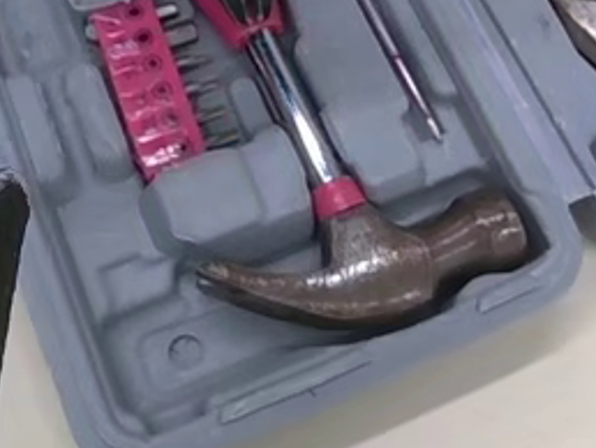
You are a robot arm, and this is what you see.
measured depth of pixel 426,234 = 212 millimeters
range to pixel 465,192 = 221 millimeters
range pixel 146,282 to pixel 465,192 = 79 millimeters
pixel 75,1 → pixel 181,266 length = 73 millimeters
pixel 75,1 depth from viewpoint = 225 millimeters
